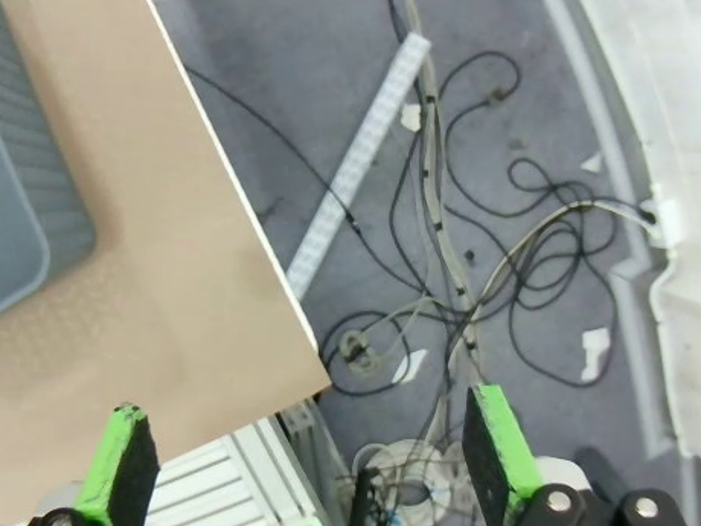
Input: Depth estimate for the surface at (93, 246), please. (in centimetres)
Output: 40.6
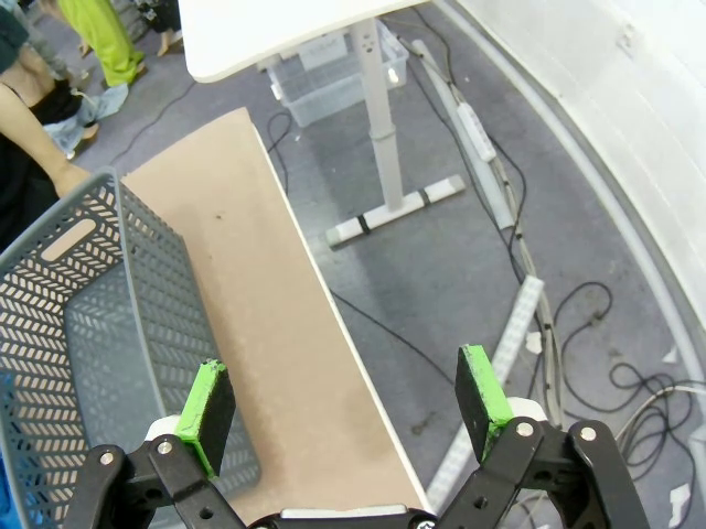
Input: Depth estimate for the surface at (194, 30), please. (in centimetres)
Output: 55.2
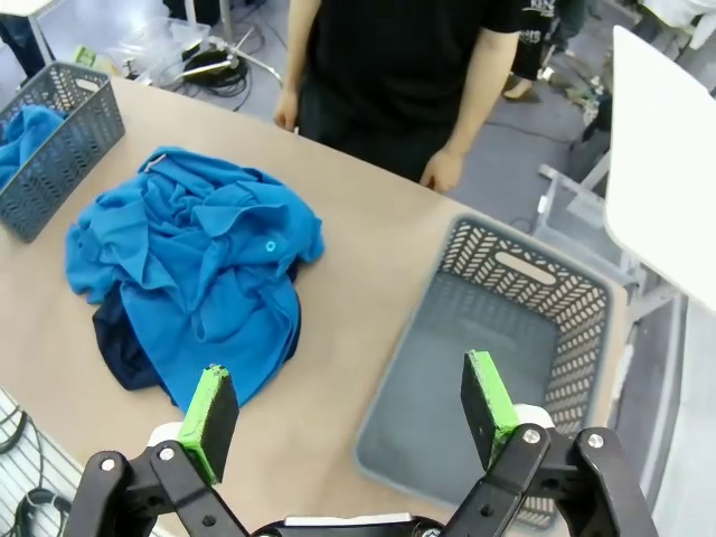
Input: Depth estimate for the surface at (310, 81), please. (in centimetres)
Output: 75.1
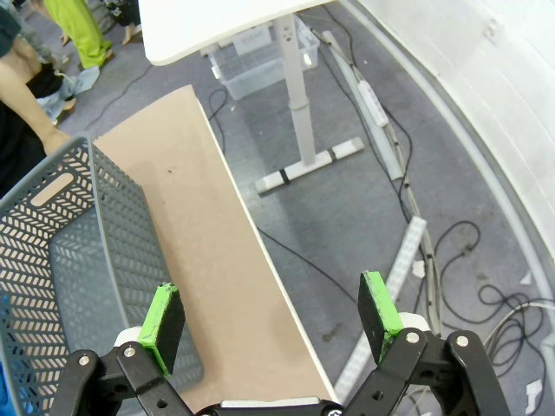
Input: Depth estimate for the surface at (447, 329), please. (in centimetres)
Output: 106.2
